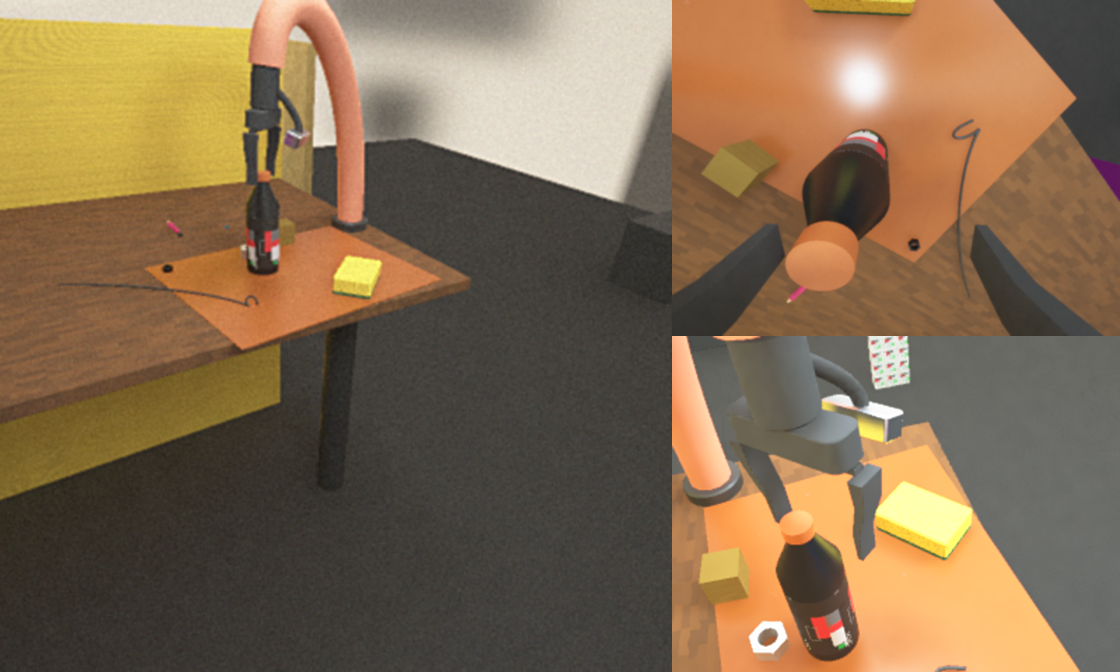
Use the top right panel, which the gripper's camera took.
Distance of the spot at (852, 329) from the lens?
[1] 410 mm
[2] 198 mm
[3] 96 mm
1
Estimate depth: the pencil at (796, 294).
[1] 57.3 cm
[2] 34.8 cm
2
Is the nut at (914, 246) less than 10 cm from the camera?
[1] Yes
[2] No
2
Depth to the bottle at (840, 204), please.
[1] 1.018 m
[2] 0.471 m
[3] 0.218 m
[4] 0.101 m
4
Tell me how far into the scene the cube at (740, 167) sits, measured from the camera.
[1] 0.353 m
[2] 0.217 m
2
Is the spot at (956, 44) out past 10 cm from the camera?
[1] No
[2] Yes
2
